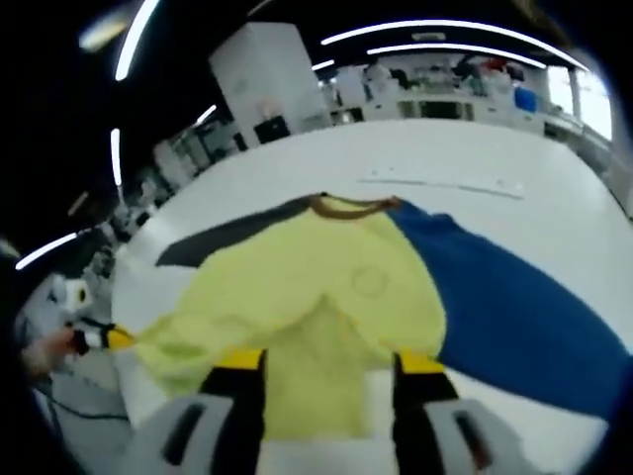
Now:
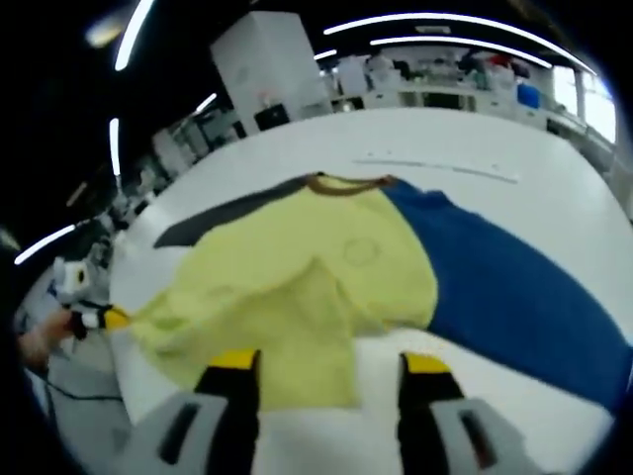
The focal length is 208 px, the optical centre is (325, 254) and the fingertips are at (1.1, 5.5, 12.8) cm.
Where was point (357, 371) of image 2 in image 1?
[366, 405]
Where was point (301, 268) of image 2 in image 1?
[308, 298]
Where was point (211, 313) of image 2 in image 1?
[217, 341]
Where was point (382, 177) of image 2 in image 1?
[387, 199]
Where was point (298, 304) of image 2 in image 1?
[306, 334]
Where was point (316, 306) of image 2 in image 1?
[326, 337]
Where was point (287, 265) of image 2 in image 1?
[295, 294]
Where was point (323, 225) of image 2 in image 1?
[330, 251]
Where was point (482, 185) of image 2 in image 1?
[487, 204]
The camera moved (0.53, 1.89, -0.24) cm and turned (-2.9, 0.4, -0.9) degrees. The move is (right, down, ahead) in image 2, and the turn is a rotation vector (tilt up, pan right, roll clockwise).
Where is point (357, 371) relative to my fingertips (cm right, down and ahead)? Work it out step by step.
Same point in image 1: (366, 405)
Lens distortion: too large to triangulate
Depth ≈ 12.7 cm
Right of the camera ≈ 2.2 cm
Down from the camera ≈ 8.1 cm
Offset = (right, down, depth) − fingertips = (2.2, 8.1, 12.7) − (1.1, 5.5, 12.8) = (1.1, 2.6, -0.1) cm
If I closed now, would that point be between the fingertips? no
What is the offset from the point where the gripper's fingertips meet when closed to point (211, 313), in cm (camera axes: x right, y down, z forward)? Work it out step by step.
Same point in image 1: (217, 341)
Lens distortion: too large to triangulate
Depth ≈ 18.8 cm
Right of the camera ≈ -12.0 cm
Down from the camera ≈ 6.1 cm
Offset = (right, down, depth) − fingertips = (-12.0, 6.1, 18.8) − (1.1, 5.5, 12.8) = (-13.1, 0.6, 6.0) cm
If I closed now, would that point be between the fingertips? no
